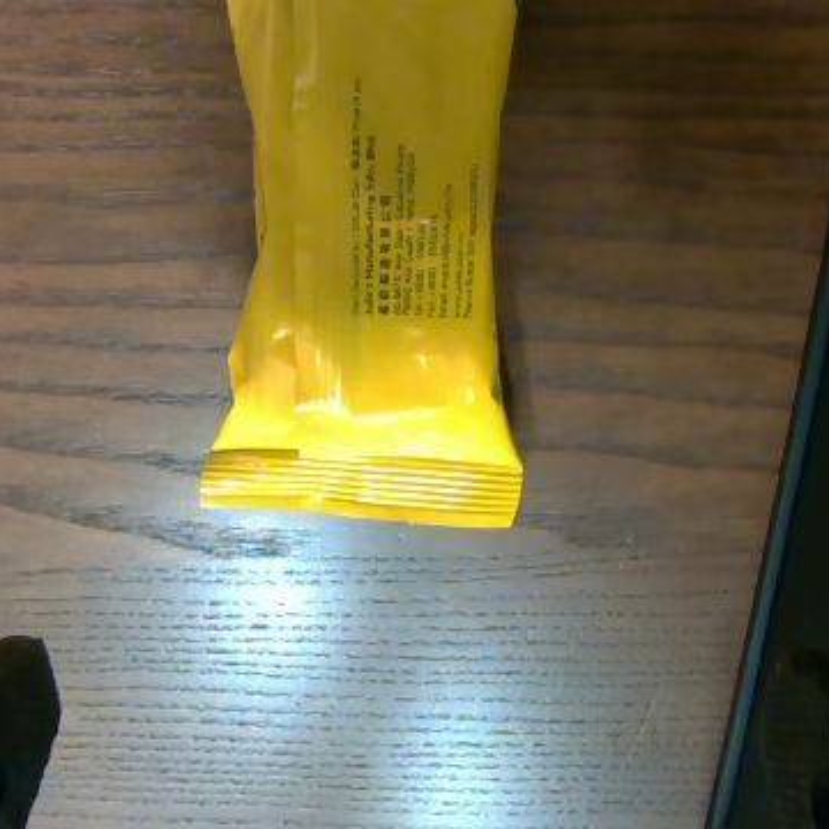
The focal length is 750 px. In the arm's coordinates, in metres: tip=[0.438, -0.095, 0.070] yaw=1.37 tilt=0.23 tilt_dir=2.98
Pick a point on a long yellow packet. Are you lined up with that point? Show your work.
Long yellow packet: pixel (364, 436)
Spot straight below the gripper: (402, 517)
Error right in the picture ≈ -0.007 m
Error up in the picture ≈ 0.018 m
Picture right, in the arm's axes = (cos(yaw), sin(yaw)) = (cos(1.37), sin(1.37)) = (0.199, 0.980)
Picture up, in the arm's axes = (-sin(yaw), cos(yaw)) = (-0.980, 0.199)
Move = error right × picture right + error up × picture up = -0.007 × (0.199, 0.980) + 0.018 × (-0.980, 0.199) = (-0.019, -0.003) m
Goal = tip + move = (0.438, -0.095) + (-0.019, -0.003) = (0.419, -0.098) m
Distance to move = √((-0.019)² + (-0.003)²) = 0.019 m
Lined up (within 0.02 m)? 0.019 < 0.02, so yes
